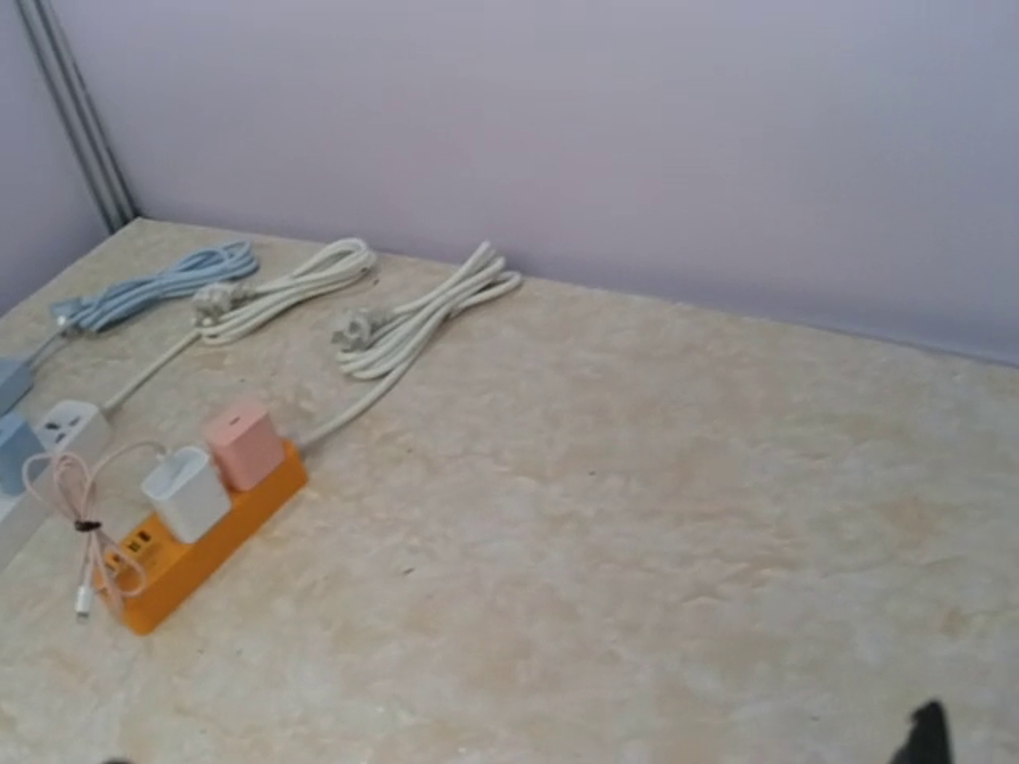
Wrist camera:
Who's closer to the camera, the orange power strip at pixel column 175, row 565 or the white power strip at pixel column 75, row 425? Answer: orange power strip
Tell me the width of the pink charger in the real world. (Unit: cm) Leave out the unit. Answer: 4.2
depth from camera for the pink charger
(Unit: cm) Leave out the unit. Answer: 49.2
